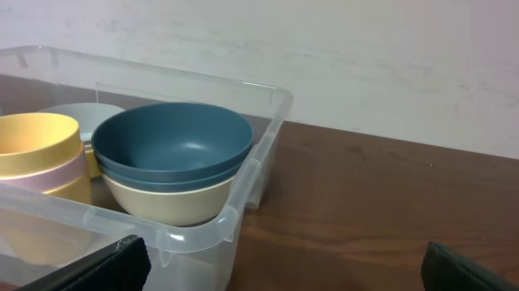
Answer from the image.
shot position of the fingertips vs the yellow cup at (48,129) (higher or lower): lower
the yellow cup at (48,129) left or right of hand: left
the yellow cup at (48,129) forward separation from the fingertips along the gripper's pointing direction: 15.8 centimetres
